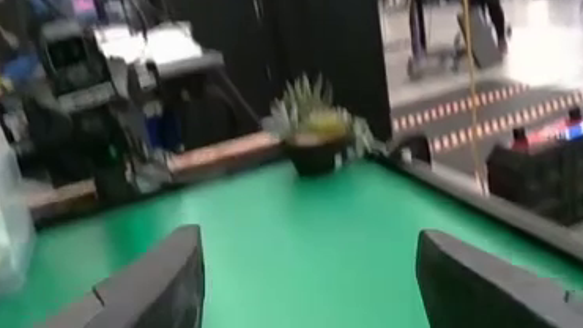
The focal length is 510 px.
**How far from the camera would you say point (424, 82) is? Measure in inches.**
Its depth is about 197.9 inches.

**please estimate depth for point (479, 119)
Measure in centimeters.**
It's roughly 374.9 centimeters from the lens.

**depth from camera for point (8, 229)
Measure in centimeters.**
Point (8, 229) sits about 55.6 centimeters away.

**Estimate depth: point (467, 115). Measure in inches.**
That's 152.8 inches.

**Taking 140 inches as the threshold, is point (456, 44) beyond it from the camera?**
Yep.

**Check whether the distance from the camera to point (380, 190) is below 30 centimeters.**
Nope.

